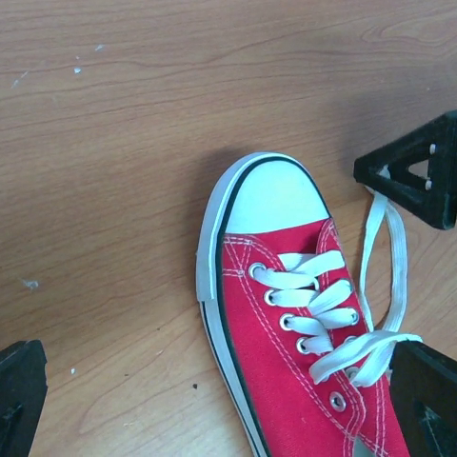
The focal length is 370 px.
<question>Is the target, the white toe cap, left or right of where the fingers are?</question>
<answer>With the gripper as reference, the white toe cap sits to the right.</answer>
<question>how far is the white sole away from the gripper tips
In inches, please.</question>
<answer>Distance from the claw tips to the white sole is estimated at 5.1 inches.</answer>
<question>Figure out whether the shoe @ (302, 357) lies left or right of the hand.</question>
<answer>To line up with the shoe, the gripper must shift right.</answer>
